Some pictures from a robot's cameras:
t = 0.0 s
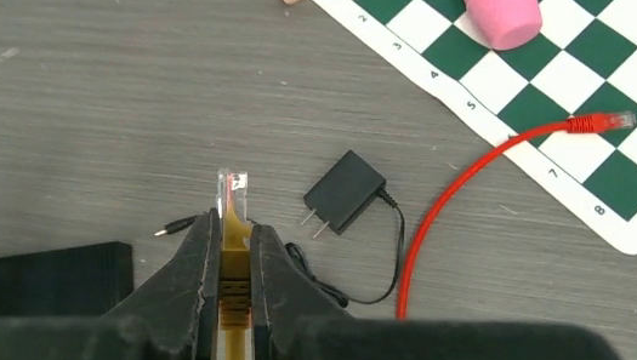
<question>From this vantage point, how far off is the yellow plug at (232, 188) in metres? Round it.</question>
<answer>about 0.14 m</answer>
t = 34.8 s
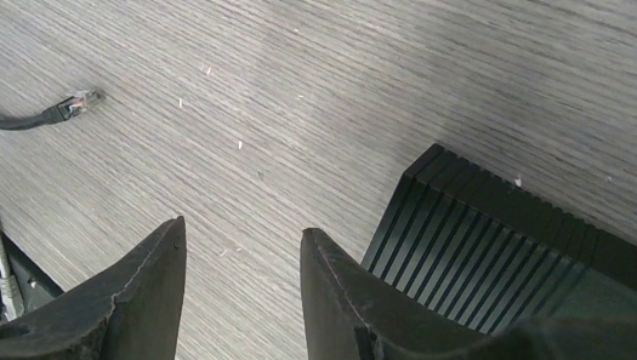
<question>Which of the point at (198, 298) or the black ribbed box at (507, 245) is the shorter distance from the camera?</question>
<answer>the black ribbed box at (507, 245)</answer>
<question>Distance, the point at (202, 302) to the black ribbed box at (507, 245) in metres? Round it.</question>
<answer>about 0.16 m</answer>
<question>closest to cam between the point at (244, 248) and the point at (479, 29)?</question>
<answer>the point at (479, 29)</answer>
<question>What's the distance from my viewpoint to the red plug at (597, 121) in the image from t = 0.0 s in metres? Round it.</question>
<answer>about 0.40 m</answer>
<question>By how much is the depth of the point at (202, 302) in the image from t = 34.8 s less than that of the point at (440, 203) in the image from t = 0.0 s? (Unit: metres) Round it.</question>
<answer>0.13 m</answer>
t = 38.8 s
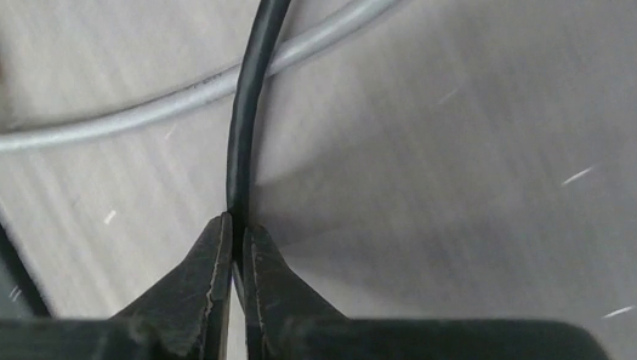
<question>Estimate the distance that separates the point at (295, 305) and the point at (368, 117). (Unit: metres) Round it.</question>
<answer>about 0.06 m</answer>
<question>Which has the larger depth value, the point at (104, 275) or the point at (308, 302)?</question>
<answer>the point at (104, 275)</answer>
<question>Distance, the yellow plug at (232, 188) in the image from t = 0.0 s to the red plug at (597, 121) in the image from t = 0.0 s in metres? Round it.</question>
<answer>about 0.34 m</answer>
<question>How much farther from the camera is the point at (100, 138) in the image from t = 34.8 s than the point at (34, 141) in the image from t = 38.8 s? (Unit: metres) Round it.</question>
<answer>0.10 m</answer>
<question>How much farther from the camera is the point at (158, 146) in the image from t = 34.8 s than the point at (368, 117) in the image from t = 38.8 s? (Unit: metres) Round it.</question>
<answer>0.11 m</answer>
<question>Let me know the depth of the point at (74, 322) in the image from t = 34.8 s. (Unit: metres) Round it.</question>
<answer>about 0.07 m</answer>
